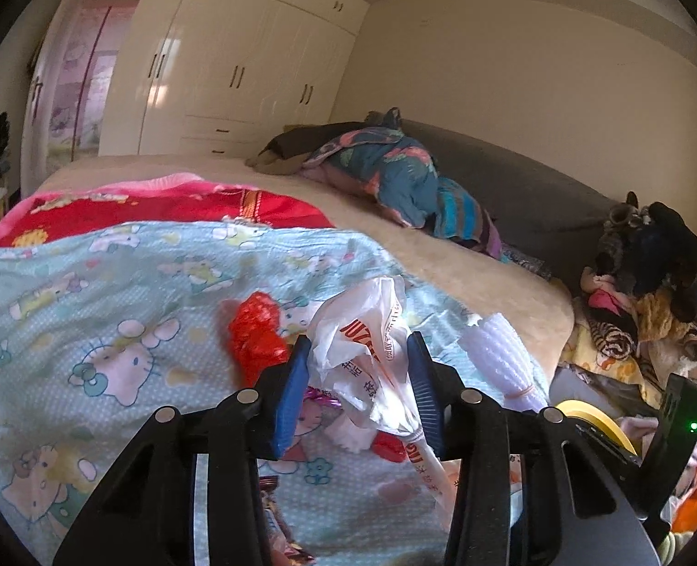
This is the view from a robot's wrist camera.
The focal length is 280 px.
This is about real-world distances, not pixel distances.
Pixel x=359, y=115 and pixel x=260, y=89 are 1.04 m apart.
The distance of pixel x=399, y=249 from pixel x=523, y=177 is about 1.19 m.
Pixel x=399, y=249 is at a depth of 0.87 m.
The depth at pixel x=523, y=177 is 1.41 m.
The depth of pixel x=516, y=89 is 1.43 m.
